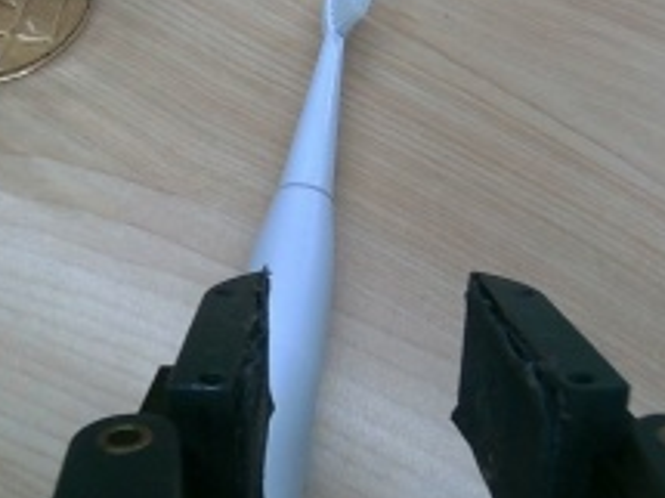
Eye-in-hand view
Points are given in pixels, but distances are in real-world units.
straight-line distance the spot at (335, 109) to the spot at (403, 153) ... 1.0 inches
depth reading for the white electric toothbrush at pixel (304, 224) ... 7.2 inches
